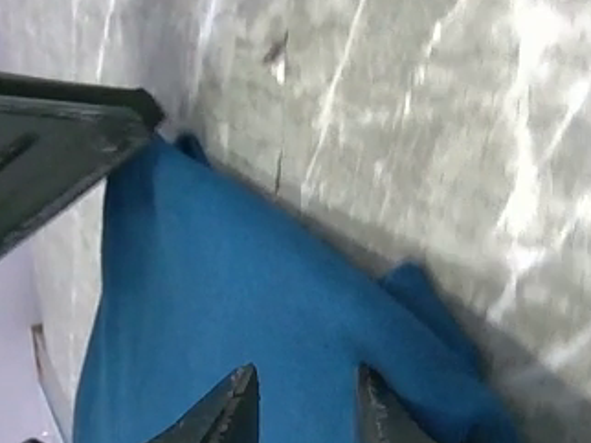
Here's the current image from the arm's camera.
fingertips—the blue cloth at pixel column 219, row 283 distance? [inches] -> 3.1
